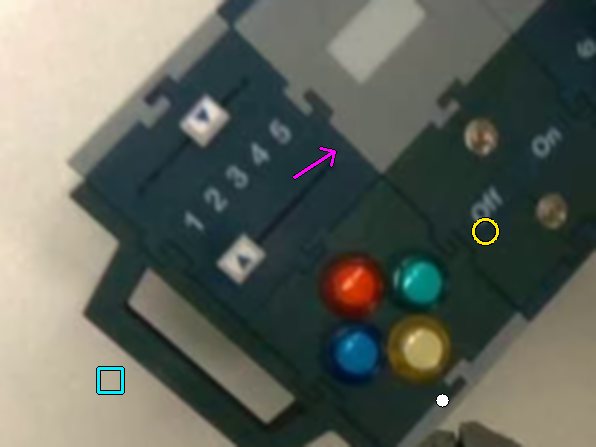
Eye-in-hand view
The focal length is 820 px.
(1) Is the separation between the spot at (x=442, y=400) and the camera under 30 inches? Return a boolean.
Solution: True
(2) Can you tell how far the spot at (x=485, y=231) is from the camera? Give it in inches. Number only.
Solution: 16.4
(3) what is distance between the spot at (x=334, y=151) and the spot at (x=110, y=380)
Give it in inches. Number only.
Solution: 7.6
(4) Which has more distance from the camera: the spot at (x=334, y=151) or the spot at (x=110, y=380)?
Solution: spot at (x=110, y=380)
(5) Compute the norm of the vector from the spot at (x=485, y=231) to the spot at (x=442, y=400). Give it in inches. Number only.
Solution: 3.6
